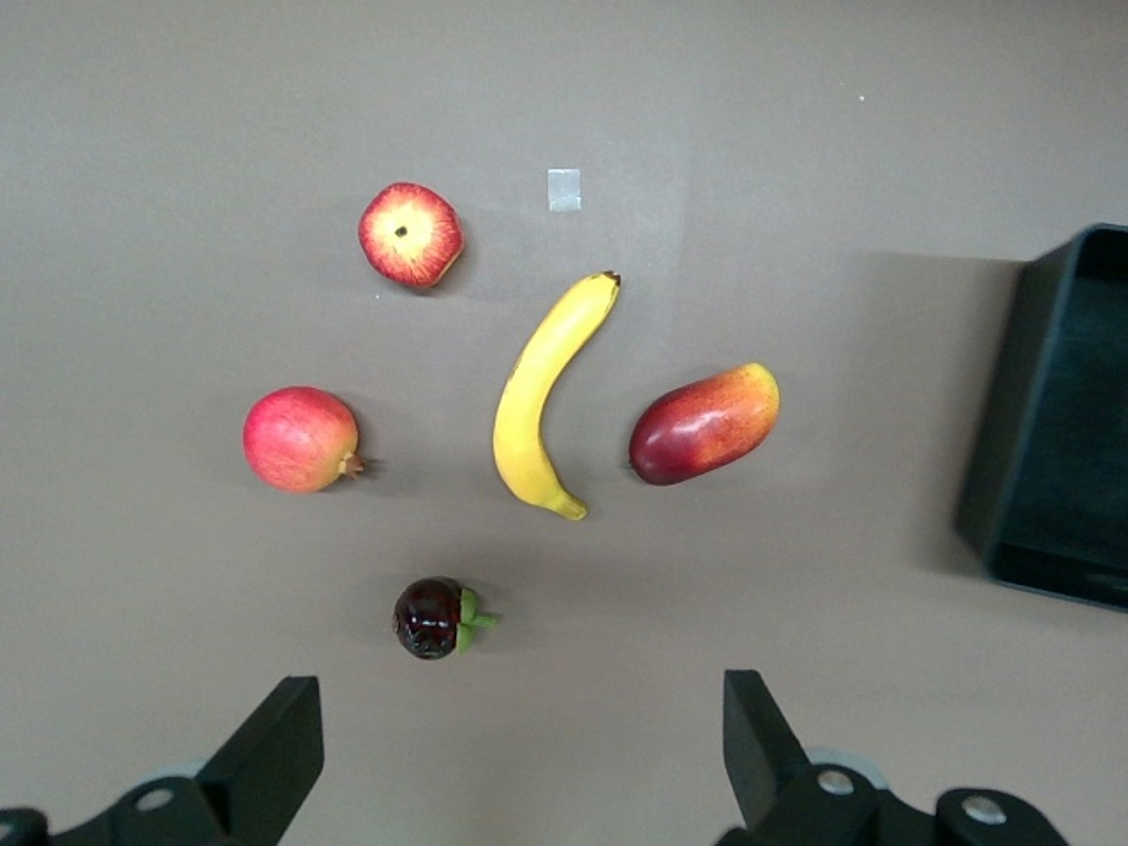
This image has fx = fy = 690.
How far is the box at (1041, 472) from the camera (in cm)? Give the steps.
True size ≈ 23.9 cm
Endpoints: (1041, 258), (1041, 591)
Apparent size = 591 - 258 = 333 px
Distance from the camera = focal length × true size / apparent size = 690 × 23.9 / 333 = 49.5 cm
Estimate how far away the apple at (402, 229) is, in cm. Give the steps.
True size ≈ 6.4 cm
Endpoints: (371, 205), (449, 264)
Apparent size = √((449 - 371)² + (264 - 205)²) = 98 px
Distance from the camera = focal length × true size / apparent size = 690 × 6.4 / 98 = 45.1 cm
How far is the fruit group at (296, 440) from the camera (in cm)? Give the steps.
True size ≈ 7.7 cm
Endpoints: (245, 457), (354, 421)
Apparent size = √((354 - 245)² + (457 - 421)²) = 115 px
Distance from the camera = focal length × true size / apparent size = 690 × 7.7 / 115 = 46.2 cm
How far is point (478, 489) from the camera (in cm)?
54.5
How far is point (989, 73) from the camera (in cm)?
49.4
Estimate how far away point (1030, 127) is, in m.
0.50
